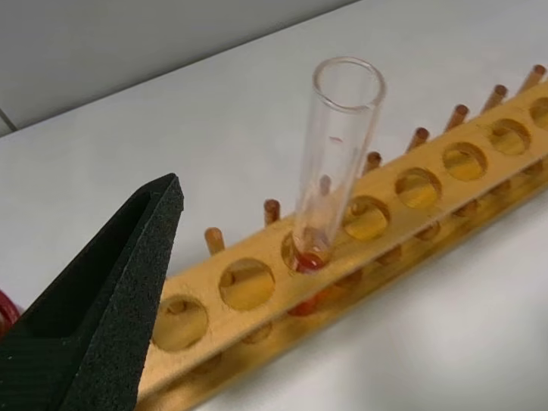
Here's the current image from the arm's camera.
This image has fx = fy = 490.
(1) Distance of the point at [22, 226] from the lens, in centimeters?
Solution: About 31.9 cm.
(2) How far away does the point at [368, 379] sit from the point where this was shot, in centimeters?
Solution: 26.6 cm or so.
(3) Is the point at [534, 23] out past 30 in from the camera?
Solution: no
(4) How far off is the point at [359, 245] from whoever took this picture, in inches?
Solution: Around 8.2 in.
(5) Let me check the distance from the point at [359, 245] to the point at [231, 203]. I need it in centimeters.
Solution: That's roughly 13.1 cm.
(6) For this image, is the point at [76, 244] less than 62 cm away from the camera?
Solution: yes
